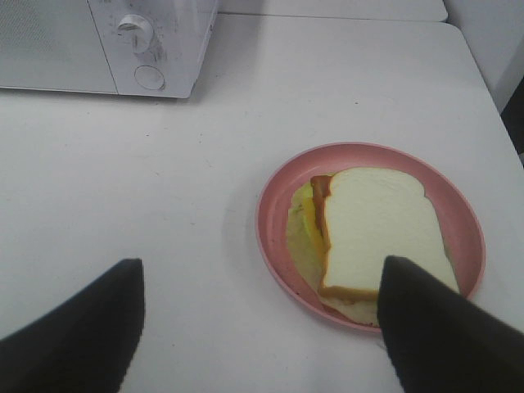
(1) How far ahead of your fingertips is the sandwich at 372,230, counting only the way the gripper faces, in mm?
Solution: ~217 mm
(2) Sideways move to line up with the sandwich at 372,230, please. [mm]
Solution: 102 mm right
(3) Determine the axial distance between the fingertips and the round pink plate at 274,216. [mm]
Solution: ~275 mm
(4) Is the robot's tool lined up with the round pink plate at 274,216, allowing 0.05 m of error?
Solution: no
